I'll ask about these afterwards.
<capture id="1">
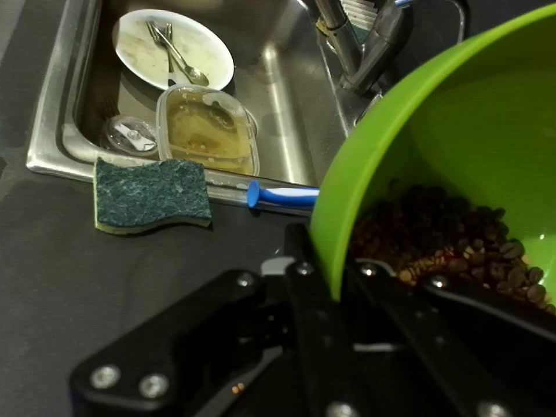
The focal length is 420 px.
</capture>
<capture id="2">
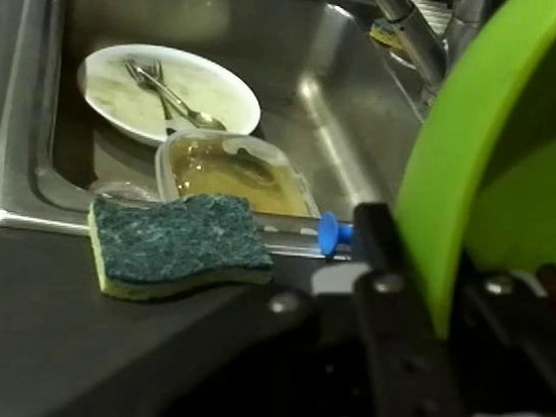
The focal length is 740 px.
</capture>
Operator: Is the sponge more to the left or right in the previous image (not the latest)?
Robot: left
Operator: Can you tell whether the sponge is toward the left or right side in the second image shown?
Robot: left
